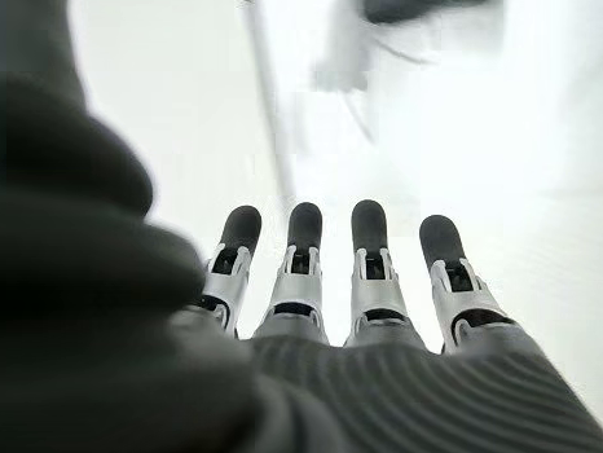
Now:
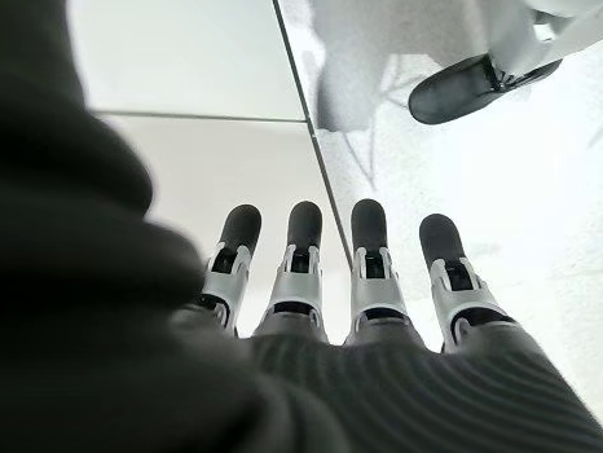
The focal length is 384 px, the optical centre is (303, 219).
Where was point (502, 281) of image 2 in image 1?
[399, 196]
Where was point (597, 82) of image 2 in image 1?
[515, 15]
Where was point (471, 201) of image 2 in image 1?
[386, 116]
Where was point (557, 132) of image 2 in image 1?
[471, 60]
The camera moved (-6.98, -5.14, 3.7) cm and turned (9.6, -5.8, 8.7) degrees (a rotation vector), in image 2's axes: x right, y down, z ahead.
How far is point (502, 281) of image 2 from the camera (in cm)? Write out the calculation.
Same point in image 1: (399, 196)
Lens distortion: small
Corrected for the turn = (399, 196) rotated by (-9.6, 5.8, -8.7) degrees = (442, 243)
Parallax in x = 442 - 502 = -60 px
Pixels from centre = 442 - 303 = 139 px
Depth = (focal length * move right - pixels from centre * move ahead) / parallax = (384 * (-6.98) - 139 * 3.7) / (-60) = (-2680.32 - 514.3) / (-60) = -3194.62 / (-60) = 53.2 cm
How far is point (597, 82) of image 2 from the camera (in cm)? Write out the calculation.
Same point in image 1: (515, 15)
Lens distortion: small
Corrected for the turn = (515, 15) rotated by (-9.6, 5.8, -8.7) degrees = (520, 51)
Parallax in x = 520 - 597 = -77 px
Pixels from centre = 520 - 303 = 217 px
Depth = (focal length * move right - pixels from centre * move ahead) / parallax = (384 * (-6.98) - 217 * 3.7) / (-77) = (-2680.32 - 802.9) / (-77) = -3483.22 / (-77) = 45.2 cm
